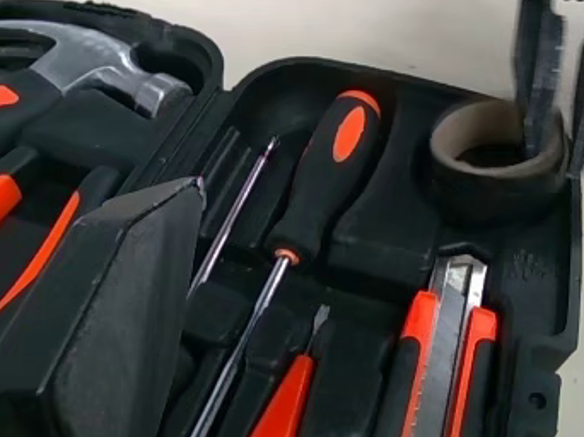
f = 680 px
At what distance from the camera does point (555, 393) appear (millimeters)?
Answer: 187
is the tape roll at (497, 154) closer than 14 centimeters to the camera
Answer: No.
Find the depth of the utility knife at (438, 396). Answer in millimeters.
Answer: 189
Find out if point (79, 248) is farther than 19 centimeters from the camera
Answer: No.
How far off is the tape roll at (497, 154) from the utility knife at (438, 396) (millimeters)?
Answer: 105
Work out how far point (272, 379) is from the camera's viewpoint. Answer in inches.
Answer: 8.0
